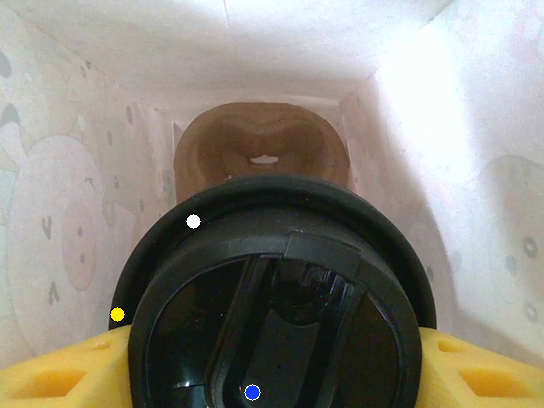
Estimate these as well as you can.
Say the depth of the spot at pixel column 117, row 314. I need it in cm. Around 9.4 centimetres
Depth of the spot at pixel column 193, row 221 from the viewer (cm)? Around 9.3 centimetres
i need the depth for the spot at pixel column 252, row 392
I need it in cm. Around 7.8 centimetres
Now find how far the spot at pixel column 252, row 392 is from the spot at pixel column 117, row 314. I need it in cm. Around 4.2 centimetres
